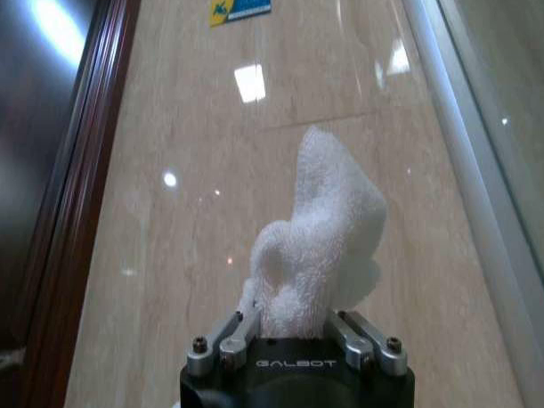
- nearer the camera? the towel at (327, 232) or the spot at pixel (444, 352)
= towel at (327, 232)
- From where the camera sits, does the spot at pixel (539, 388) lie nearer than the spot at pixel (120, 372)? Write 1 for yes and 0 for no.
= 1
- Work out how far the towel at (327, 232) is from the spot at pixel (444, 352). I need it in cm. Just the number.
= 22.3
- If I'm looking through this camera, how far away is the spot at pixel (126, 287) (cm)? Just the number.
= 38.0
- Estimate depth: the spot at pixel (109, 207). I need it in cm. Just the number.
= 43.4
